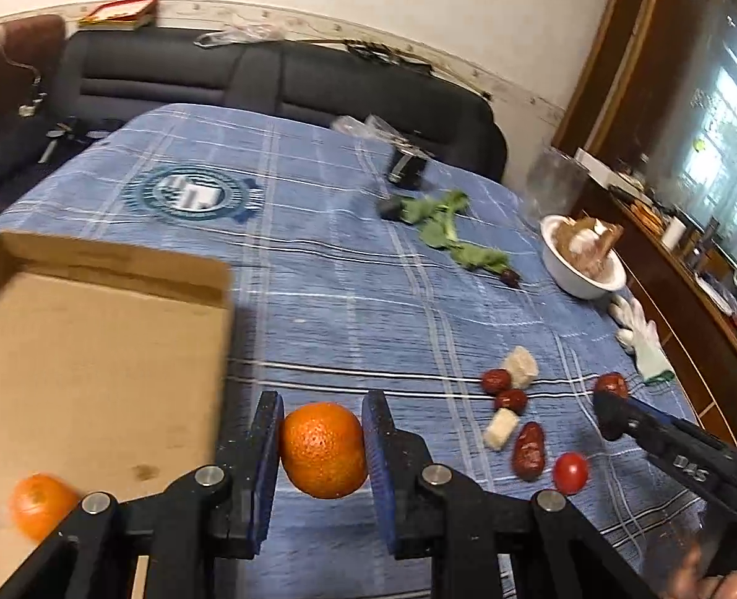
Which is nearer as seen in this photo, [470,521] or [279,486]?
[470,521]

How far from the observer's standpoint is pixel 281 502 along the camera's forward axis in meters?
0.176

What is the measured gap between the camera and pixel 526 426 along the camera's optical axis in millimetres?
251

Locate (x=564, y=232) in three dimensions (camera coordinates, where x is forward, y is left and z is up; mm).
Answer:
(449, -259, 86)

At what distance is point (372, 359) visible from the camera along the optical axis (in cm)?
27.6

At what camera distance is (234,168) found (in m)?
0.434

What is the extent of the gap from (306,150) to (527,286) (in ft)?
1.224

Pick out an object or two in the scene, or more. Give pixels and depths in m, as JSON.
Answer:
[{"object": "checked blue tablecloth", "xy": [356, 270], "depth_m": 0.349}, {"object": "shallow cardboard box", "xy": [78, 369], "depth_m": 0.175}]

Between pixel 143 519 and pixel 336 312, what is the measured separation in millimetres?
240

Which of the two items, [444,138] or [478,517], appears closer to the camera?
[478,517]

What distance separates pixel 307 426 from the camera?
4.27 inches

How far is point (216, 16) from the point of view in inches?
43.74

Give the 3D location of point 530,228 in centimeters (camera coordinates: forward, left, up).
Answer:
(58.9, -27.3, 11.7)

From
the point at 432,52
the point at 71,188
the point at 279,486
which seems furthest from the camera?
the point at 432,52

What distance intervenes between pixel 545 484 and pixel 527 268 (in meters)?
0.311

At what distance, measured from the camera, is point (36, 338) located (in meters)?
0.175

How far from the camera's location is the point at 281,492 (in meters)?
0.180

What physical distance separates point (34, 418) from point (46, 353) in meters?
0.048
